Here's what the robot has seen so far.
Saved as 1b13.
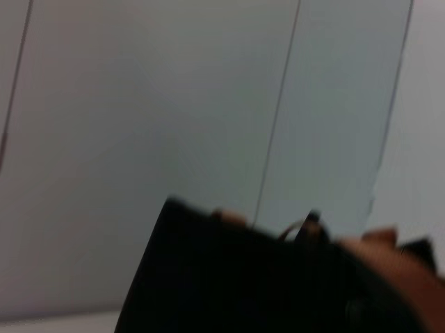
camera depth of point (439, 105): 92 cm
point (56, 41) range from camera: 47 cm
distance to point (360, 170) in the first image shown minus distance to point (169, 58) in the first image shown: 38 cm
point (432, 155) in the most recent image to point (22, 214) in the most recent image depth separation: 45 cm
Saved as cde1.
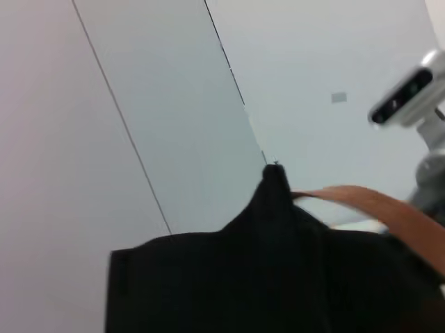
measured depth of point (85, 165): 54 cm
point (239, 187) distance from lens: 86 cm
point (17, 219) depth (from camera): 46 cm
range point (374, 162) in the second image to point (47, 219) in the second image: 66 cm
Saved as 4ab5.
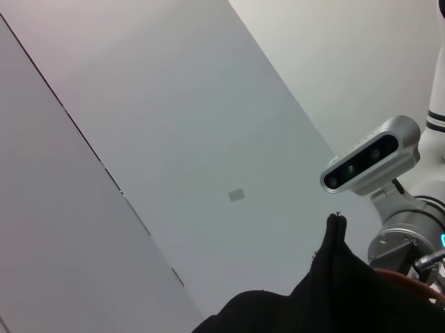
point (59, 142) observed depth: 79 cm
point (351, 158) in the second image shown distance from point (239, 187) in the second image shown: 25 cm
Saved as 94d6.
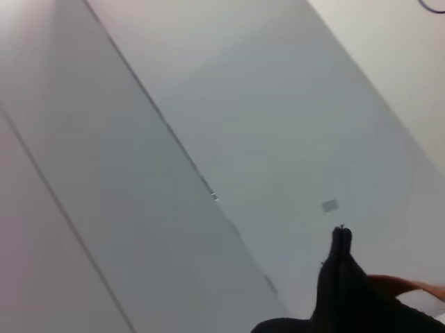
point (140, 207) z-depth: 71 cm
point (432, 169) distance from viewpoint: 79 cm
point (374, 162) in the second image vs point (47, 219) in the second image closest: point (47, 219) in the second image
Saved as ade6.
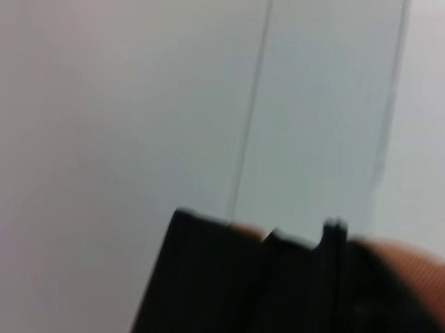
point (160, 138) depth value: 52 cm
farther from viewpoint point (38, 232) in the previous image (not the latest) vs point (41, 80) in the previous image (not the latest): point (41, 80) in the previous image (not the latest)
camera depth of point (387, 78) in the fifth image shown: 81 cm
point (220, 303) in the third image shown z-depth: 85 cm
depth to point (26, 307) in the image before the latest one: 47 cm
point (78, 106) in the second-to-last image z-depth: 74 cm
